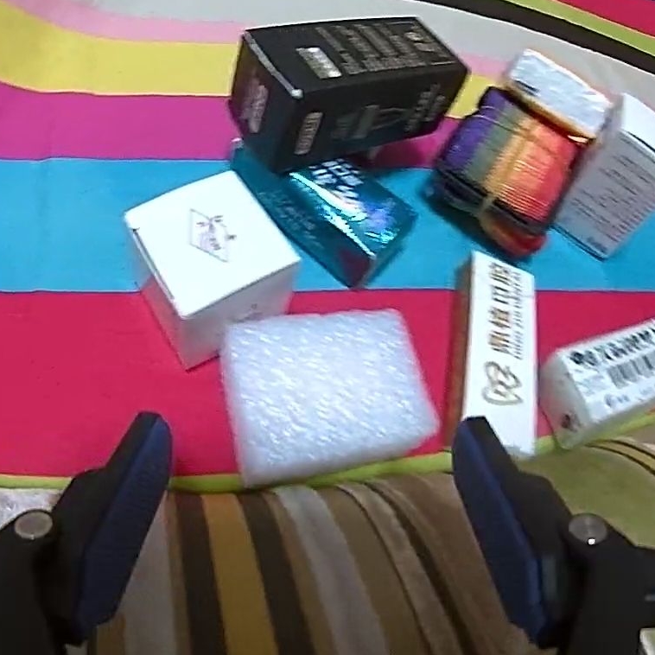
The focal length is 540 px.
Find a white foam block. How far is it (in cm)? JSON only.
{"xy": [327, 395], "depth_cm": 15.7}
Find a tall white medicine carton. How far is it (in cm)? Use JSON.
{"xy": [621, 174], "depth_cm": 22.1}
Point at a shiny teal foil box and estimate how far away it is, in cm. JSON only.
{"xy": [336, 210], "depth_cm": 19.9}
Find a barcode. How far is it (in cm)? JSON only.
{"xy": [617, 378], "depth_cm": 18.3}
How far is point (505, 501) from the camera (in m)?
0.084
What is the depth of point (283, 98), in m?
0.171
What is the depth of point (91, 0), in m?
0.272
